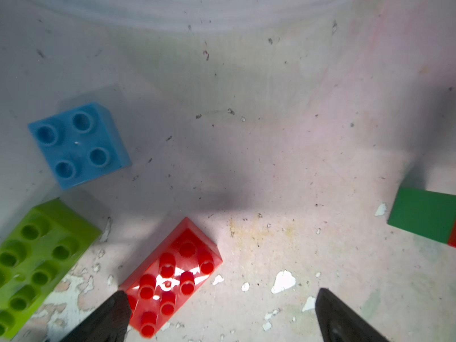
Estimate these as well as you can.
The TCP must translate sideways to align with the green square brick located at (424, 213), by 15.0 centimeters to the right.
The forward distance from the fingertips along the gripper's pointing direction to the green square brick located at (424, 213) is 5.5 centimeters.
